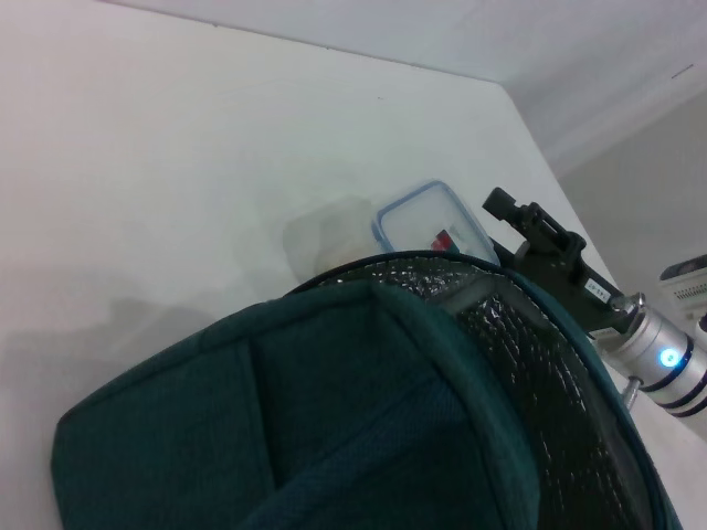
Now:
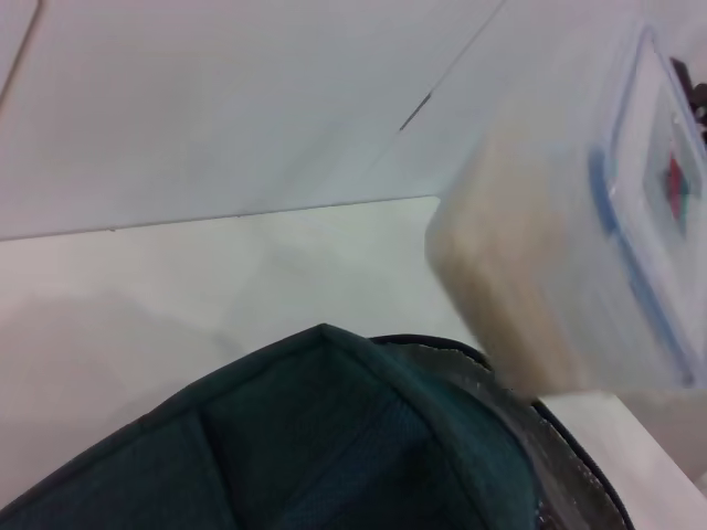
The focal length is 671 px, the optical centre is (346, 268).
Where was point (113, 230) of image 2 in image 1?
[215, 26]
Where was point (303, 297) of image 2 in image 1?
[368, 136]
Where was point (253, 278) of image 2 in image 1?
[328, 106]
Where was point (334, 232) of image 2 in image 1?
[403, 87]
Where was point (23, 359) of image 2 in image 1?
[136, 111]
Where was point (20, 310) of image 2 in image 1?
[135, 70]
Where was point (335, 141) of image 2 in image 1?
out of view
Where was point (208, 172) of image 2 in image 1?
out of view
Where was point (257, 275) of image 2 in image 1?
[332, 104]
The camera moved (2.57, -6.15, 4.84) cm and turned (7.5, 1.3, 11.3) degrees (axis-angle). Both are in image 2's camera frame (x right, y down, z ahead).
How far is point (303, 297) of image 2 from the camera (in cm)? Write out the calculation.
In image 1: (368, 136)
Lens distortion: small
Corrected for the turn = (368, 136) rotated by (-7.5, -1.3, -11.3) degrees = (335, 225)
Parallax in y = 225 - 297 = -72 px
Pixels from centre = 225 - 268 = -43 px
Depth = (focal length * move down - pixels from centre * move ahead) / parallax = (671 * (-6.15) - (-43) * 4.84) / (-72) = (-4126.65 - (-208.12)) / (-72) = -3918.53 / (-72) = 54.4 cm
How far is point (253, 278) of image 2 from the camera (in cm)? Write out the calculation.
In image 1: (328, 106)
Lens distortion: small
Corrected for the turn = (328, 106) rotated by (-7.5, -1.3, -11.3) degrees = (291, 204)
Parallax in y = 204 - 278 = -74 px
Pixels from centre = 204 - 268 = -64 px
Depth = (focal length * move down - pixels from centre * move ahead) / parallax = (671 * (-6.15) - (-64) * 4.84) / (-74) = (-4126.65 - (-309.76)) / (-74) = -3816.89 / (-74) = 51.6 cm
